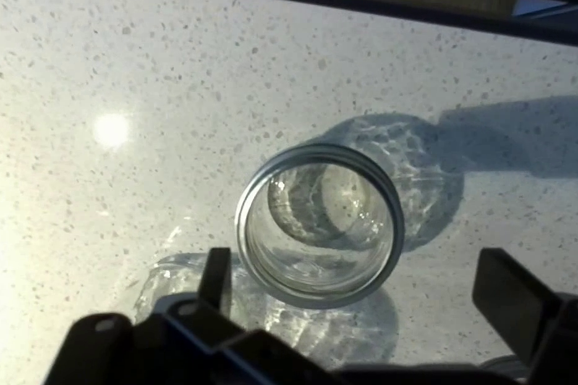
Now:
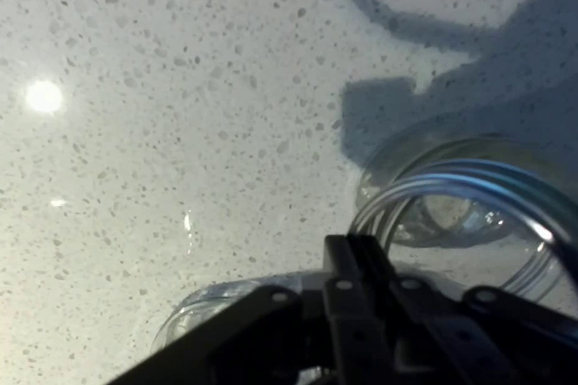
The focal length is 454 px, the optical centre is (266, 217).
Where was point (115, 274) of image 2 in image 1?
[107, 233]
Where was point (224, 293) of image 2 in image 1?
[188, 262]
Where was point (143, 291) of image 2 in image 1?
[126, 251]
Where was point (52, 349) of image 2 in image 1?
[53, 289]
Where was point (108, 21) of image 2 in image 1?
[122, 45]
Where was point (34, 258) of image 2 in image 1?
[51, 212]
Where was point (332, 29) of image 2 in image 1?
[277, 64]
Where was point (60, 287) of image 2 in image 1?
[66, 238]
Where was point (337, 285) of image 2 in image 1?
on the gripper
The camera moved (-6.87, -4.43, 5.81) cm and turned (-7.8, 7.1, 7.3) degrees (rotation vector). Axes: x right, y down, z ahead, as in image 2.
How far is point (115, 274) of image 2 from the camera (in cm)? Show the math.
In image 1: (107, 233)
Lens distortion: small
With the camera's turn undone = (107, 233) rotated by (7.8, -7.1, -7.3) degrees = (40, 195)
Parallax in y = 195 - 274 = -79 px
Pixels from centre = 195 - 217 = -22 px
Depth = (focal length * move down - pixels from centre * move ahead) / parallax = (454 * (-4.43) - (-22) * 5.81) / (-79) = (-2011.22 - (-127.82)) / (-79) = -1883.4 / (-79) = 23.8 cm
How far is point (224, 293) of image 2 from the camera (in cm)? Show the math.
In image 1: (188, 262)
Lens distortion: small
With the camera's turn undone = (188, 262) rotated by (7.8, -7.1, -7.3) degrees = (132, 214)
Parallax in x = 132 - 224 = -92 px
Pixels from centre = 132 - 266 = -134 px
Depth = (focal length * move right - pixels from centre * move ahead) / parallax = (454 * (-6.87) - (-134) * 5.81) / (-92) = (-3118.98 - (-778.54)) / (-92) = -2340.44 / (-92) = 25.4 cm
